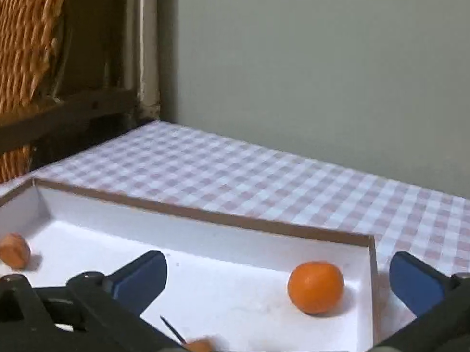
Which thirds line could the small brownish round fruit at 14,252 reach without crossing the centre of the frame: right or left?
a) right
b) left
b

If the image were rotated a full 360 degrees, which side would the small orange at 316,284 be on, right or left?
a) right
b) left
a

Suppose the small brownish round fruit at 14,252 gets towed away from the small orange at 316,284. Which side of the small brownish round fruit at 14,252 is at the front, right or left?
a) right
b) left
b

